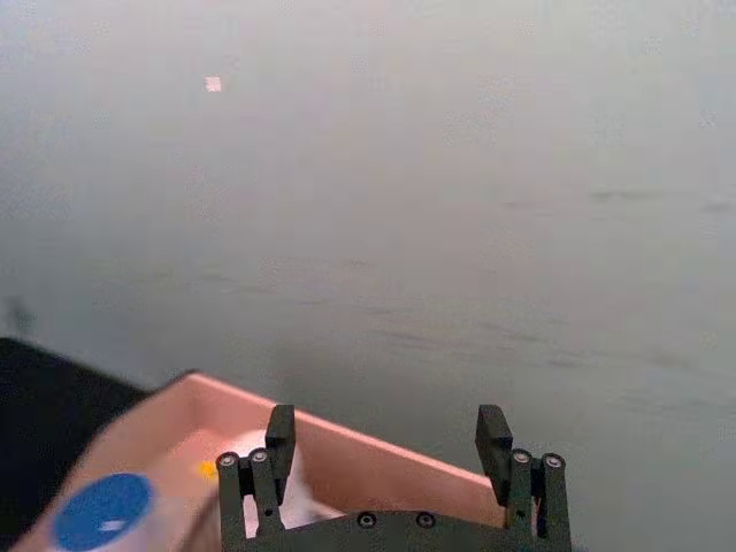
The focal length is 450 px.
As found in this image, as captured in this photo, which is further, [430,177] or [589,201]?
[430,177]

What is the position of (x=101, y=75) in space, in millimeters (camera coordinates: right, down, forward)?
(-251, -192, 428)

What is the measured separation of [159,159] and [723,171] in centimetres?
43.8

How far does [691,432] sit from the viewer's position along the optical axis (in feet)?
0.964

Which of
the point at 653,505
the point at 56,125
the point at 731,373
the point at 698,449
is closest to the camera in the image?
the point at 731,373

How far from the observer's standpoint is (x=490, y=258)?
0.315m

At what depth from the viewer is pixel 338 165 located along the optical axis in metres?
0.344

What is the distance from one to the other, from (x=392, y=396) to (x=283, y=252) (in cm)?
16.0

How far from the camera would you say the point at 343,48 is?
0.310m

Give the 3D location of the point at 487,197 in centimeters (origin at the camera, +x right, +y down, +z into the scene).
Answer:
(8.1, -5.3, 30.1)

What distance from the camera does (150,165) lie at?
0.441 meters

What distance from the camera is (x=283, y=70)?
1.105 feet

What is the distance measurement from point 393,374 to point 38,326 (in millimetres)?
596

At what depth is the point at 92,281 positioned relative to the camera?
0.565m

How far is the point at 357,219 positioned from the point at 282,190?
0.072 metres

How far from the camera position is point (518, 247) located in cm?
30.4

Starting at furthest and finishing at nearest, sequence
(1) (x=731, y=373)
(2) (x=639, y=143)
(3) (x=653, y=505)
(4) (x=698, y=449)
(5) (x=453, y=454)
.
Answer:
(5) (x=453, y=454) > (3) (x=653, y=505) > (4) (x=698, y=449) > (1) (x=731, y=373) > (2) (x=639, y=143)

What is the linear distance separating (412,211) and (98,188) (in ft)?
1.208

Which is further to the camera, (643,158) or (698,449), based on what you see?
(698,449)

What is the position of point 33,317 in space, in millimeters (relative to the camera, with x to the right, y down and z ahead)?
(-501, 63, 678)

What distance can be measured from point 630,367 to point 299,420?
22.8cm

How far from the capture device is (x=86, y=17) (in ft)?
1.346
